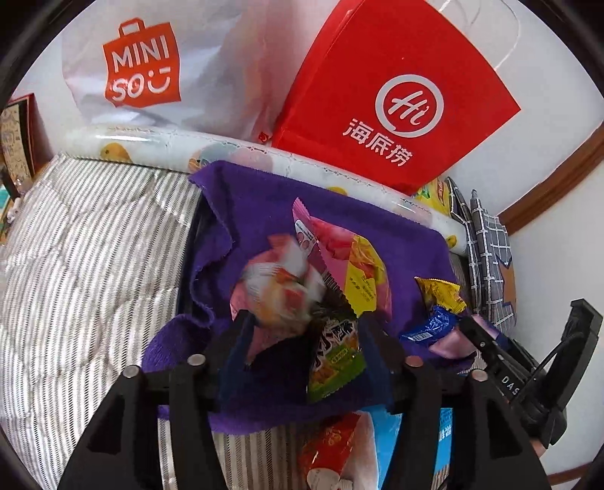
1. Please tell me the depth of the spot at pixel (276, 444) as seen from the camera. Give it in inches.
5.3 in
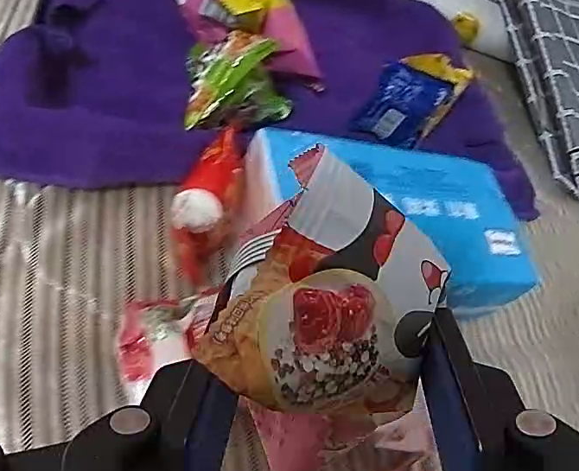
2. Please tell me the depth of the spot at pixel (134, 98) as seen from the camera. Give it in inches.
11.7 in
